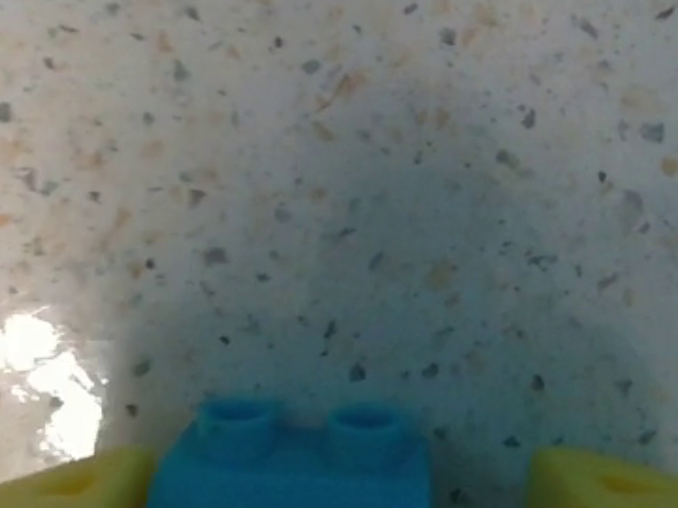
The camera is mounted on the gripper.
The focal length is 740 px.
Point (390, 305) and the speckled tabletop at pixel (328, 32) are 3.6 centimetres apart.
Measured point to point, point (562, 458) and point (328, 352) are 3.1 centimetres apart.
The z-distance from the camera to the speckled tabletop at pixel (328, 32) is 9.3 centimetres.
Measured from the camera, point (343, 411) is 9.7 centimetres away.
Point (426, 456) sits 9.3 centimetres from the camera.
Seen from the camera, point (562, 458) lies at a depth of 8.6 centimetres.
